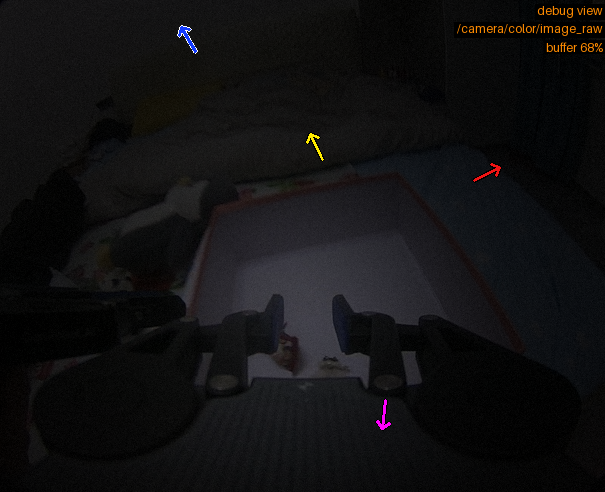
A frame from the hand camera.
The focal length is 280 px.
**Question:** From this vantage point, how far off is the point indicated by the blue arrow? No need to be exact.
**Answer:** 1.41 metres

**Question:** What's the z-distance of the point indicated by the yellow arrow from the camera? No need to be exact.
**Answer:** 0.74 metres

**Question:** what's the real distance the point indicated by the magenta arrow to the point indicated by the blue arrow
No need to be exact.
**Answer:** 2.20 metres

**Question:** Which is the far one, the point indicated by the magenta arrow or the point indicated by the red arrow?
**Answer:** The point indicated by the red arrow

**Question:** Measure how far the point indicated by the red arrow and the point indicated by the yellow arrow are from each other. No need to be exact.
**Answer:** 1.69 metres

